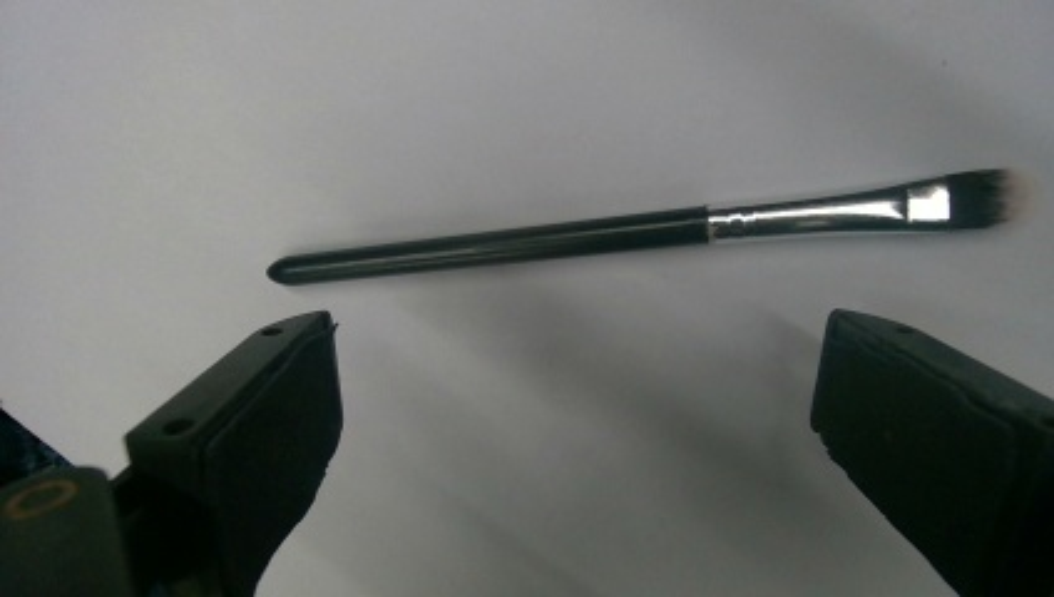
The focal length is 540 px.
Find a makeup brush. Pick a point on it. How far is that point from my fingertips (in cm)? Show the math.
Where the fingertips would meet: at (568, 329), depth ≈ 11.2 cm
Makeup brush: at (955, 202), depth ≈ 9.9 cm
Forward = object depth - fingertip depth = 9.9 - 11.2 = -1.3 cm
Right of the fingertips ≈ 7.0 cm
Down from the fingertips ≈ -2.4 cm
Straight-line distance = √(forward² + right² + down²) = √((-1.3)² + 7.0² + (-2.4)²) = 7.5 cm
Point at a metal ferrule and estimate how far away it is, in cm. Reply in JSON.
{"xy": [913, 205], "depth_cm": 10.1}
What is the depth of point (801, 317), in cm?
11.0
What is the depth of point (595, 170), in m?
0.12
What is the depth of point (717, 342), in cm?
11.5
